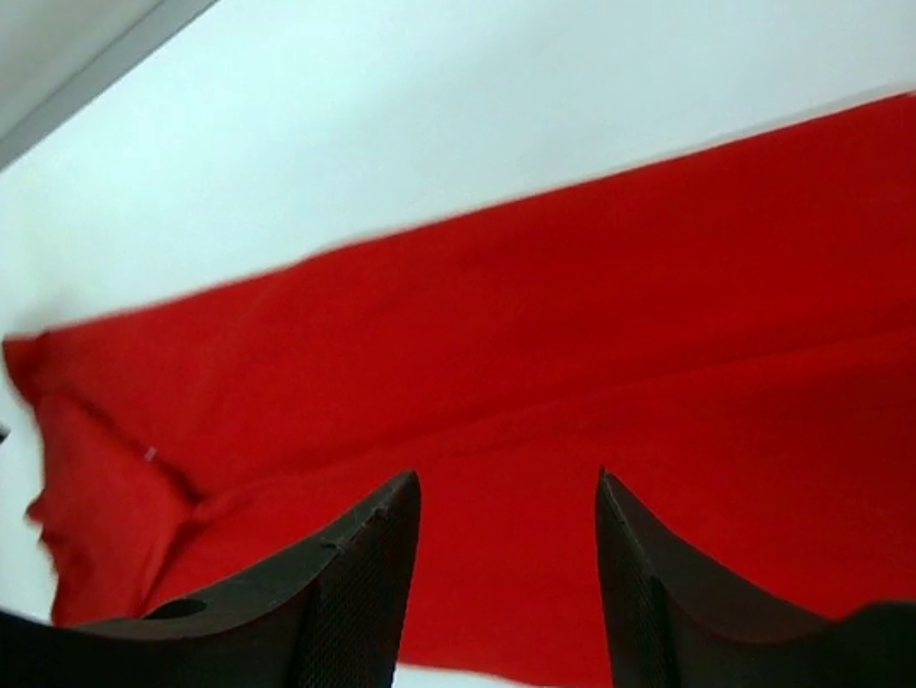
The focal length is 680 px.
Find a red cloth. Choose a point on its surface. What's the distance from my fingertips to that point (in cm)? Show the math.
Where the fingertips would meet: at (505, 488), depth ≈ 14.9 cm
Red cloth: at (728, 325), depth ≈ 22.7 cm
Ahead = object depth - fingertip depth = 22.7 - 14.9 = 7.8 cm
Right of the fingertips ≈ 7.2 cm
Down from the fingertips ≈ -4.5 cm
Straight-line distance = √(ahead² + right² + down²) = √(7.8² + 7.2² + (-4.5)²) = 11.5 cm
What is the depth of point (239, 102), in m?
0.361
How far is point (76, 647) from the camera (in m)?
0.042
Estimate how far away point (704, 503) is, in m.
0.237
